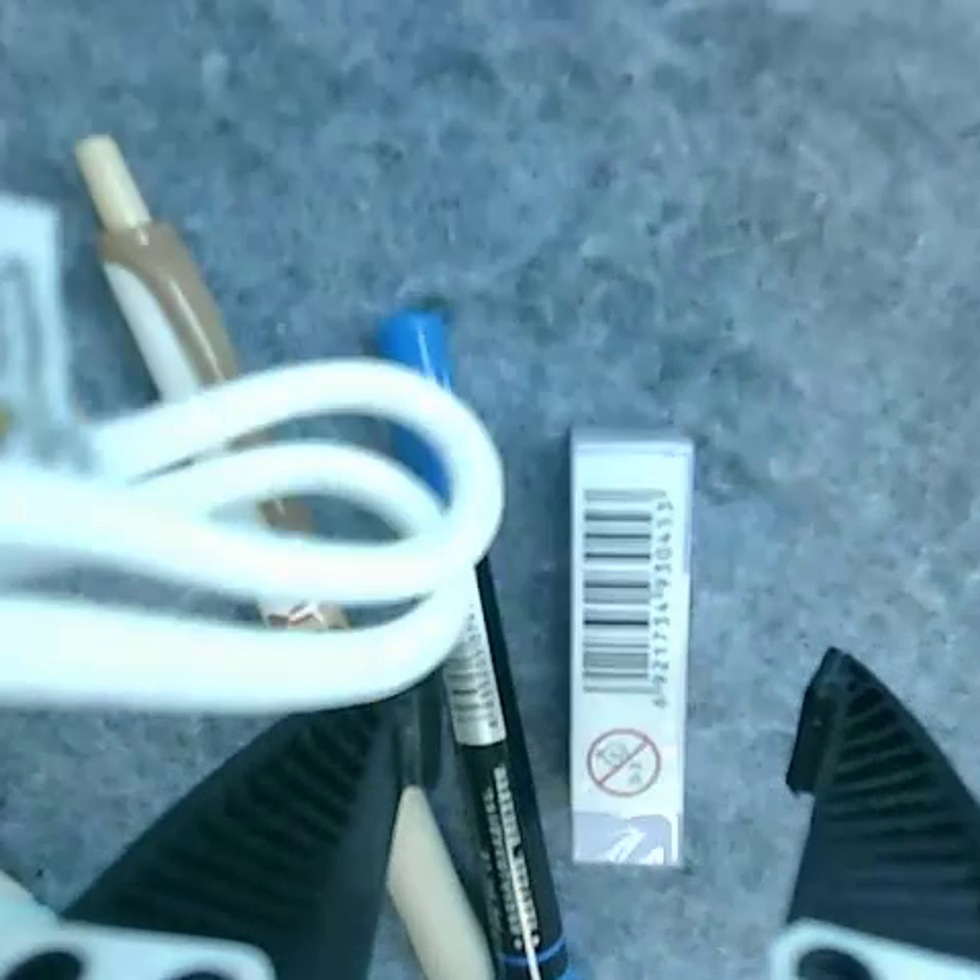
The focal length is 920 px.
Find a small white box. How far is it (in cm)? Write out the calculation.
Pixel: (631, 613)
Edges: (624, 864), (631, 437)
Apparent size = √((631 − 624)² + (864 − 437)²) = 427 px
True size ≈ 6.2 cm
Distance = focal length × true size / apparent size = 920 × 6.2 / 427 = 13.4 cm
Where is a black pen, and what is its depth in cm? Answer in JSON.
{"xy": [501, 817], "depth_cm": 13.7}
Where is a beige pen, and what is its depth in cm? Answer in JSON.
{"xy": [168, 305], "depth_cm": 12.4}
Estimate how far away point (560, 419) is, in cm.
13.3
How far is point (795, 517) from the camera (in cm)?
13.6
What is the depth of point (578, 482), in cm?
12.0
